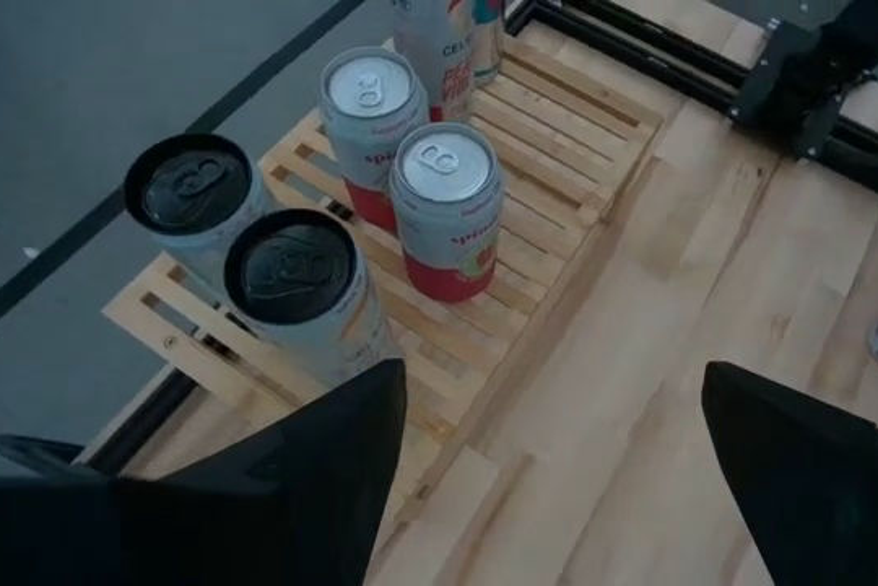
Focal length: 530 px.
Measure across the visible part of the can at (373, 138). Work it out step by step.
Physical span ≈ 12.1 cm
Endpoints: (373, 48), (373, 223)
Span in pixels = 223 - 48 = 175 px
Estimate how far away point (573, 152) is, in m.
0.444
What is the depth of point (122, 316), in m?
0.366
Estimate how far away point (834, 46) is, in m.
0.550
